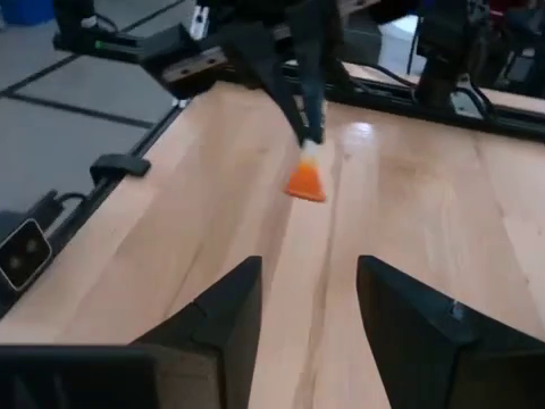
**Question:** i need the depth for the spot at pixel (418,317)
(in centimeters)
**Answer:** 7.0 centimeters

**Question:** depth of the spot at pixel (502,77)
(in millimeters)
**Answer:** 2560 millimeters

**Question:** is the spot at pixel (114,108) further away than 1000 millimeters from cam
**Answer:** yes

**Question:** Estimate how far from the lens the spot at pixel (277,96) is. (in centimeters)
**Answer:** 22.2 centimeters

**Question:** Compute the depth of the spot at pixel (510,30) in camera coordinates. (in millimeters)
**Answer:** 2763 millimeters

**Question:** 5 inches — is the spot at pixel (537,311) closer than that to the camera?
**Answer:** no

